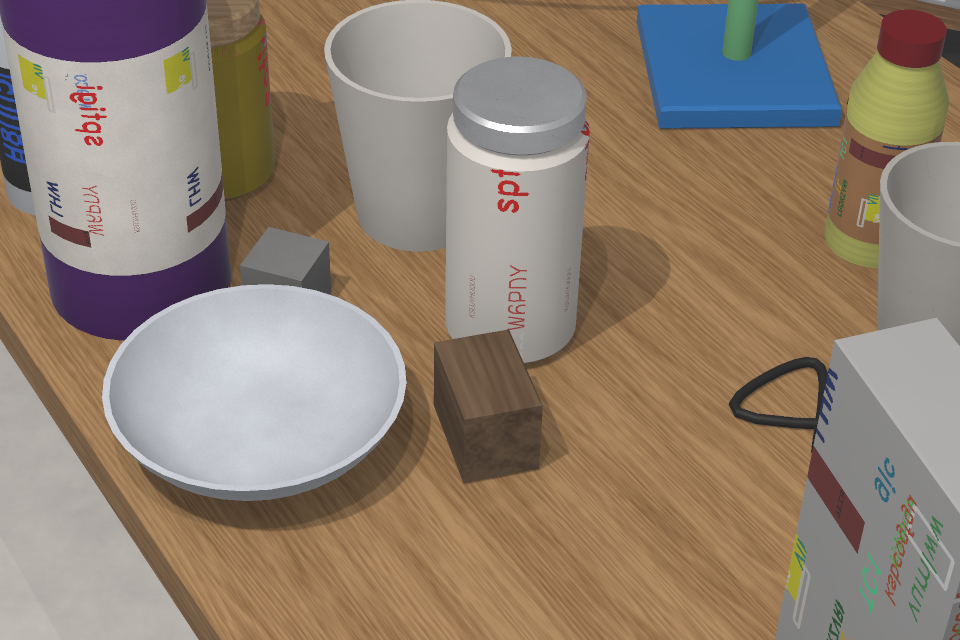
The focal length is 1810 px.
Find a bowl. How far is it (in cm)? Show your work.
Pixel: (254, 391)
Edge pixels: (103, 392), (404, 392)
Apparent size = 404 - 103 = 301 px
True size ~ 12.9 cm
Distance from the camera = focal length * true size / apparent size = 1810 * 12.9 / 301 = 77.6 cm
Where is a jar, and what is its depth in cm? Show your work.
Pixel: (516, 203)
Edge pixels: (515, 343), (519, 57)
Apparent size = sqrt((519 - 515)**2 + (343 - 57)**2) = 286 px
True size ~ 13.1 cm
Distance from the camera = focal length * true size / apparent size = 1810 * 13.1 / 286 = 82.9 cm
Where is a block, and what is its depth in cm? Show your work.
Pixel: (487, 405)
Edge pixels: (474, 335), (501, 475)
Apparent size = sqrt((501 - 474)**2 + (475 - 335)**2) = 143 px
True size ~ 6.3 cm
Distance from the camera = focal length * true size / apparent size = 1810 * 6.3 / 143 = 79.7 cm
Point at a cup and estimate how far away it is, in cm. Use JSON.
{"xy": [404, 128], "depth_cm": 84.8}
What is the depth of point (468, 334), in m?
0.838
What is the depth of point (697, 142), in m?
0.987
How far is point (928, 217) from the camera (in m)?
0.866
